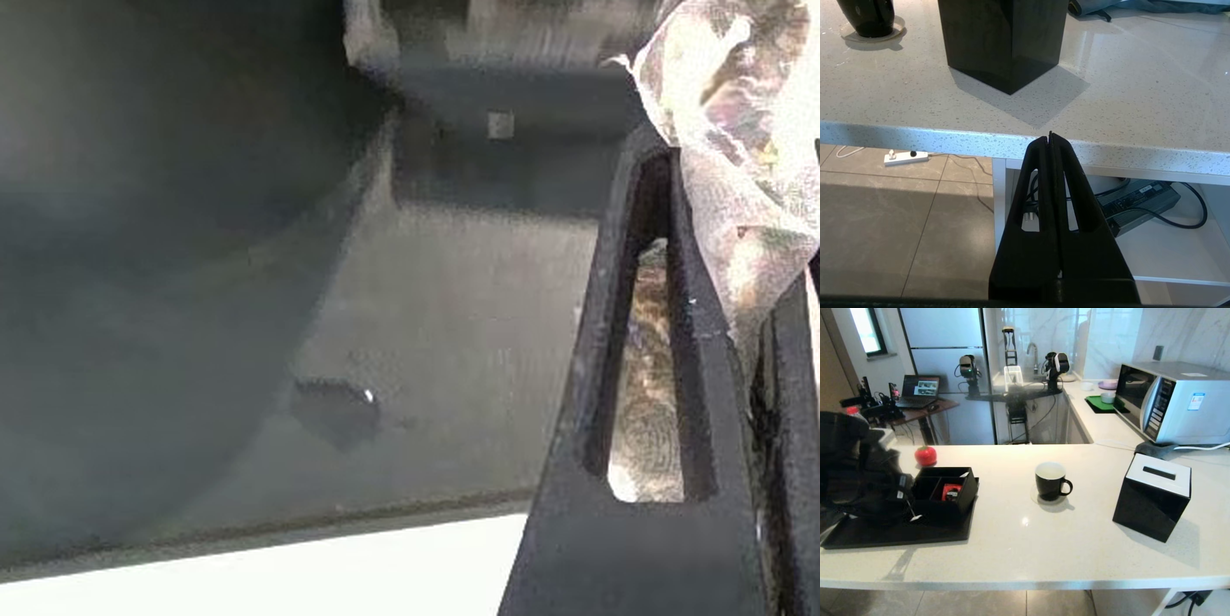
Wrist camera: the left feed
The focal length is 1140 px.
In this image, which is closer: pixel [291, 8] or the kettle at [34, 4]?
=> the kettle at [34, 4]
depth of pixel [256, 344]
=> about 28.8 centimetres
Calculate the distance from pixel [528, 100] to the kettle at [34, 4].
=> about 9.8 centimetres
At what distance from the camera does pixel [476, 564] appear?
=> about 27.5 centimetres
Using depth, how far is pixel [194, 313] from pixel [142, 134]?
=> about 7.0 centimetres
